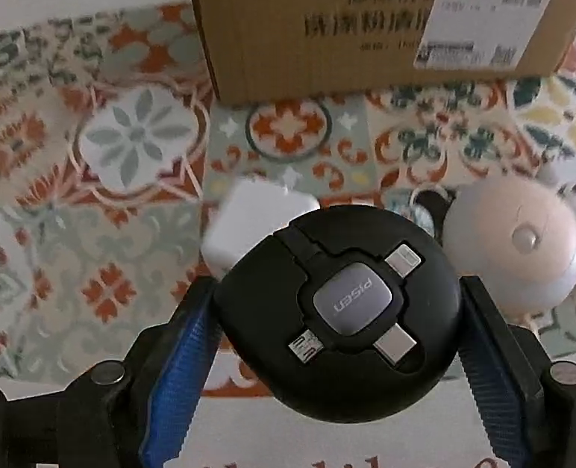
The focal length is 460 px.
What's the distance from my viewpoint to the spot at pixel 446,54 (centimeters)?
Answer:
24.2 cm
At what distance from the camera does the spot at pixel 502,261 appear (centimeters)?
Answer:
18.0 cm
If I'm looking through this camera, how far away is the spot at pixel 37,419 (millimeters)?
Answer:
75 mm
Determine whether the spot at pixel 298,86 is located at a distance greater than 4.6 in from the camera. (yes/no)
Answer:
Yes
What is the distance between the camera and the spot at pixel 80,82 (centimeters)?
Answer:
29.4 cm
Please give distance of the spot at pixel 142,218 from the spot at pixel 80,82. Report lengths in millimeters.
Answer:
134 mm
